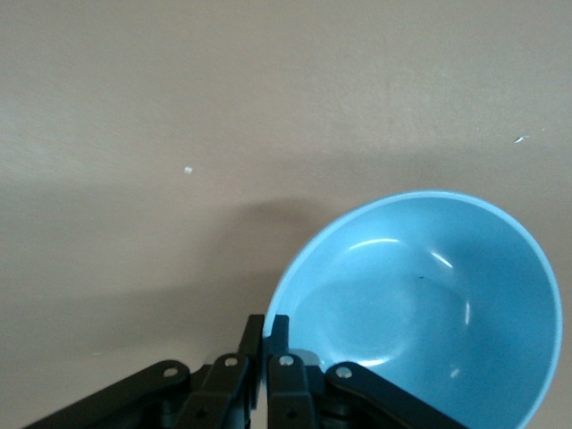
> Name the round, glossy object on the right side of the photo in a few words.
A blue bowl
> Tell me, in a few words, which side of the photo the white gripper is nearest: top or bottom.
Bottom, but the gripper is black
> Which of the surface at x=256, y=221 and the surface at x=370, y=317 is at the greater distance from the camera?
The farther one is the surface at x=256, y=221.
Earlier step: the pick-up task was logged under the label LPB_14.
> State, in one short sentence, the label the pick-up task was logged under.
The pick-up task was logged under the label LPB_14.
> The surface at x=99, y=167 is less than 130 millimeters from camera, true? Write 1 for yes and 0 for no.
0
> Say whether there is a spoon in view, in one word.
No
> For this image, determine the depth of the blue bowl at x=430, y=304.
It's roughly 188 millimeters from the lens.
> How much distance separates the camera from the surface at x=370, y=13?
Maybe 218 millimeters.
